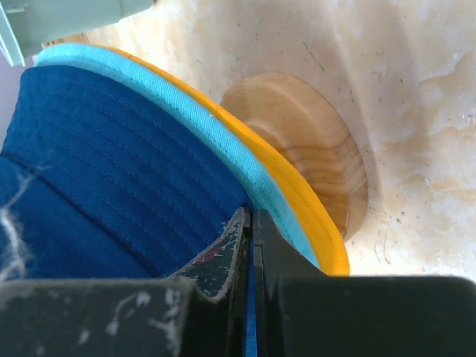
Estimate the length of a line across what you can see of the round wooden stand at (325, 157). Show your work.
Actual span ≈ 12.1 cm
Endpoints: (250, 77), (367, 202)
Apparent span = √((367 − 250)² + (202 − 77)²) = 171 px
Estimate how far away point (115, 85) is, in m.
0.165
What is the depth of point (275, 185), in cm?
14.3
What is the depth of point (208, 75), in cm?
33.3
